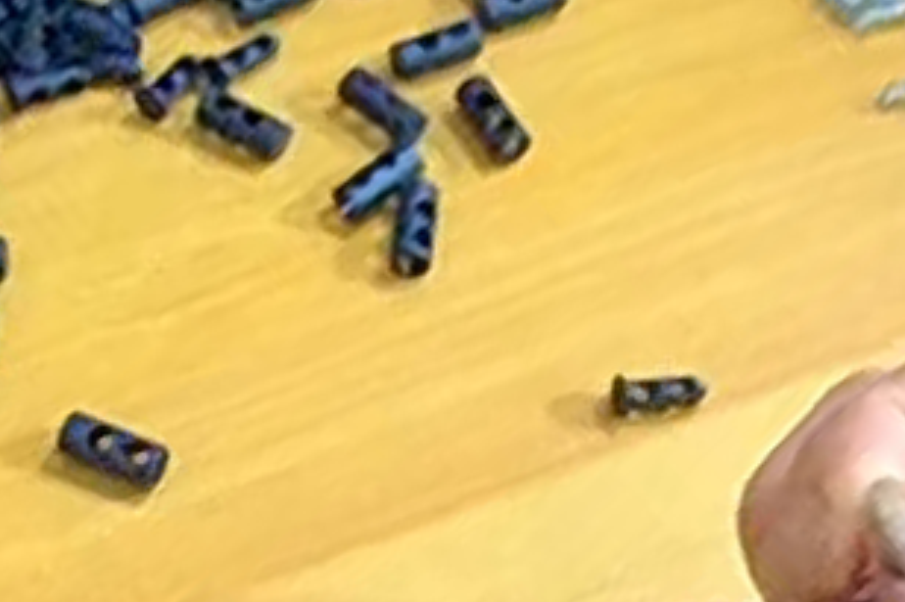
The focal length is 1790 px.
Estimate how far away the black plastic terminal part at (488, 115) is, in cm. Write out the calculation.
Edges: (463, 79), (520, 161)
True size ≈ 2.0 cm
Size in the image = √((520 − 463)² + (161 − 79)²) = 100 px
Depth = focal length × true size / size in the image = 1790 × 2.0 / 100 = 35.8 cm
